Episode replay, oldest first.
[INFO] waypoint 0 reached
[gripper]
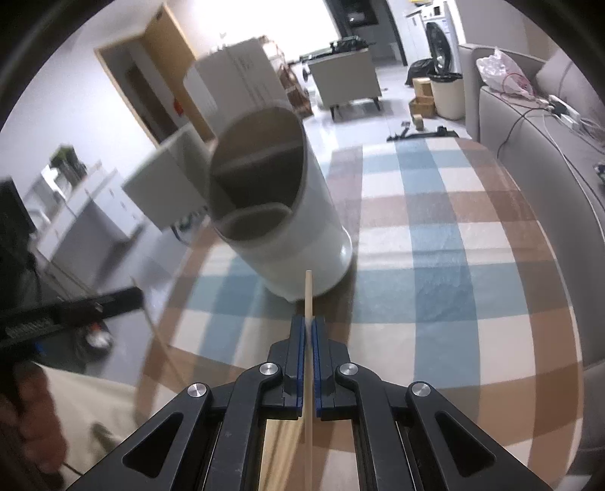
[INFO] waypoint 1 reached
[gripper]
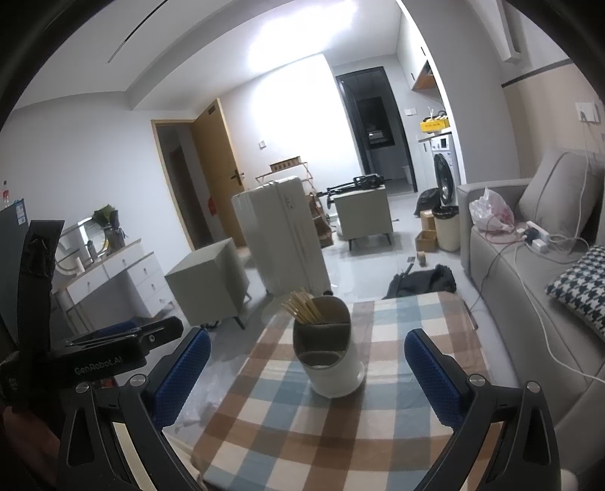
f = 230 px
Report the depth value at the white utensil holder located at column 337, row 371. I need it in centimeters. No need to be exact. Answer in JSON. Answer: {"value_cm": 37}
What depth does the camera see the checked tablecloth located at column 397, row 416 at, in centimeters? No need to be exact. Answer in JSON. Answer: {"value_cm": 33}
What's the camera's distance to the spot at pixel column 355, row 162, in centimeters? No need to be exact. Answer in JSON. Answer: {"value_cm": 274}
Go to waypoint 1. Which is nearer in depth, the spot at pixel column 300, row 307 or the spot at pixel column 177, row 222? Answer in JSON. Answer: {"value": "spot at pixel column 300, row 307"}
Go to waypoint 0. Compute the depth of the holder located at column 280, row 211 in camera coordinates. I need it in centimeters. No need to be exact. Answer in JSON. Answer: {"value_cm": 18}
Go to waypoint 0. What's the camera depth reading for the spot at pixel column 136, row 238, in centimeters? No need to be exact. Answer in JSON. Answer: {"value_cm": 156}
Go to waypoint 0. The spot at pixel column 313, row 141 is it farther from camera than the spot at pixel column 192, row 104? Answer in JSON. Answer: {"value": false}
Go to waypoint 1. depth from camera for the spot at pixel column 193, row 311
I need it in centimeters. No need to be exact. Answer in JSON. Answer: {"value_cm": 126}
